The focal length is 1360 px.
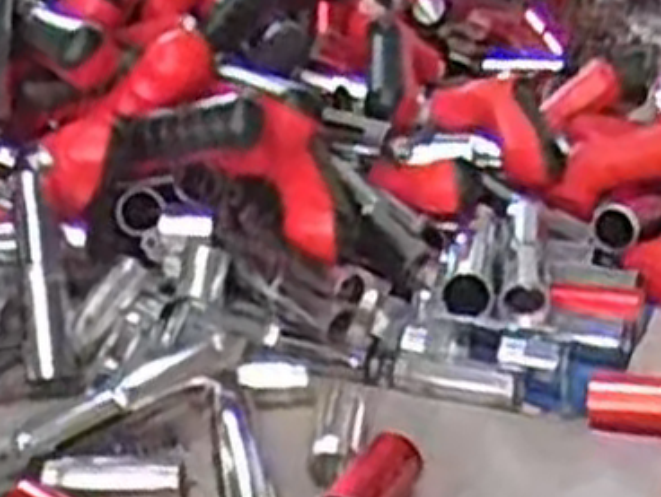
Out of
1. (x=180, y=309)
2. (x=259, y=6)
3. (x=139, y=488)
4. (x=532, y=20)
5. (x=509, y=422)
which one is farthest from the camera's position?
(x=532, y=20)

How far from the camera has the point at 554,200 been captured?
92.2 cm

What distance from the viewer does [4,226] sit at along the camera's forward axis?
2.628ft

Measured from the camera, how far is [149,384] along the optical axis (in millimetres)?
718

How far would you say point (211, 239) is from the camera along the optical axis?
812 millimetres

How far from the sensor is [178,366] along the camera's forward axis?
2.390 ft

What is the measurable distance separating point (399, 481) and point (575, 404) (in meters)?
0.140

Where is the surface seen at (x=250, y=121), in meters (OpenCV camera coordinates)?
(-0.046, -0.074, 0.785)

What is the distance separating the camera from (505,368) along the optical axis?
2.466 feet

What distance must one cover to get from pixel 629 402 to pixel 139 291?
0.296 metres

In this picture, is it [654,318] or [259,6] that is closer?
[654,318]

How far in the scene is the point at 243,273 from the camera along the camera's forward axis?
81.6 centimetres

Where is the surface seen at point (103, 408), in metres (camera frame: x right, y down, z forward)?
(-0.118, 0.083, 0.698)

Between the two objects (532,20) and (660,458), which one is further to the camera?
(532,20)

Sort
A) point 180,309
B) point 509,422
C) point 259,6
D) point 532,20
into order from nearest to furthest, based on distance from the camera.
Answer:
point 509,422
point 180,309
point 259,6
point 532,20

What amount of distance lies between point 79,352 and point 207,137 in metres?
0.145

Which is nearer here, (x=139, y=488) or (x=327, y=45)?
(x=139, y=488)

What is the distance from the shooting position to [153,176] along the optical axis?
833 millimetres

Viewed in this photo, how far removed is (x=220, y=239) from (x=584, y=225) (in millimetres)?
241

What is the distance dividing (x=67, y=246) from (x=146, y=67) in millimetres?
126

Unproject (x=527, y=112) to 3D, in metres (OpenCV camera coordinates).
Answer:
(0.135, -0.094, 0.945)

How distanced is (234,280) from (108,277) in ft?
0.252

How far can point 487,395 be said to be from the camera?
0.742m
